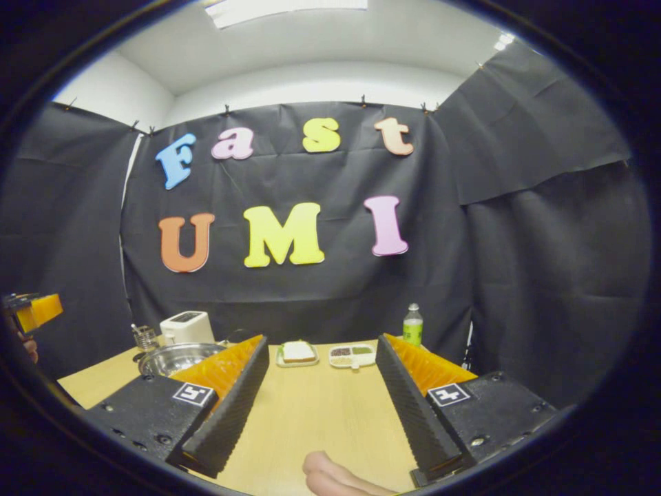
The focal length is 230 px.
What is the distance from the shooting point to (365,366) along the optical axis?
606 mm

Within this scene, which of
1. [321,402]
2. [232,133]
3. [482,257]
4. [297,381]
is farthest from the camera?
[232,133]

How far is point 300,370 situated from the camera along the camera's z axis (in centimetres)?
59.6

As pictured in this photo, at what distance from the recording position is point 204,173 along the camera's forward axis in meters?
0.925

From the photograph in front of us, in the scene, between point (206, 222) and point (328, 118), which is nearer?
point (206, 222)

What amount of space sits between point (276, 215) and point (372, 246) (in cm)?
46.7

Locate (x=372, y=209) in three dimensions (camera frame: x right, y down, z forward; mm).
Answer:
(197, -201, 1000)

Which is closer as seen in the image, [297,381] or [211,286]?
[297,381]

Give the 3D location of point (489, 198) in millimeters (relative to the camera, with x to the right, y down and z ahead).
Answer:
(710, -256, 777)

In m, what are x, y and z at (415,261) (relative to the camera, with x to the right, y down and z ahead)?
(0.402, 0.070, 0.988)

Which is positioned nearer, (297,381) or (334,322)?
(297,381)

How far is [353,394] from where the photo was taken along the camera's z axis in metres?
0.454

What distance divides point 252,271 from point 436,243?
0.875 m

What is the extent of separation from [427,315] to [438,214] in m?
0.564

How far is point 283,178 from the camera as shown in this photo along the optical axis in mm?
1010

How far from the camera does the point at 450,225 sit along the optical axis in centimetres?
98.0

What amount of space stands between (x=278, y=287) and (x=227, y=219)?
1.412 feet

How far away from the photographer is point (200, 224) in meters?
0.899

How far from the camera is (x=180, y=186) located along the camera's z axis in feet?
2.874

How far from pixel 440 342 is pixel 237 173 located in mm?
1412

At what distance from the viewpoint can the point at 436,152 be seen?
1034 mm

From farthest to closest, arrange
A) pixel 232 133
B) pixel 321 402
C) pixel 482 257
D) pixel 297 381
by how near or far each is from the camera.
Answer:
pixel 232 133 > pixel 482 257 > pixel 297 381 > pixel 321 402

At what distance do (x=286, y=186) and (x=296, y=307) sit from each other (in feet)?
2.102
